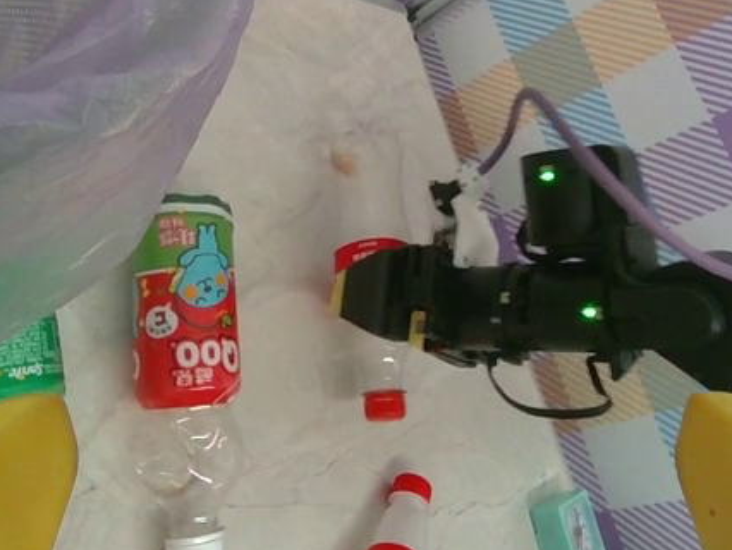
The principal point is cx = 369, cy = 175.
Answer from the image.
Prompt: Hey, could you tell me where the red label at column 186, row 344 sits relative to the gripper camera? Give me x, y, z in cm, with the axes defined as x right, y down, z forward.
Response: [-10.2, 9.4, 37.4]

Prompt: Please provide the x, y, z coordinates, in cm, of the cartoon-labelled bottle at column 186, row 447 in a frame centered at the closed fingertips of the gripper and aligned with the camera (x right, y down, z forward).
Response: [-11.3, 13.1, 31.7]

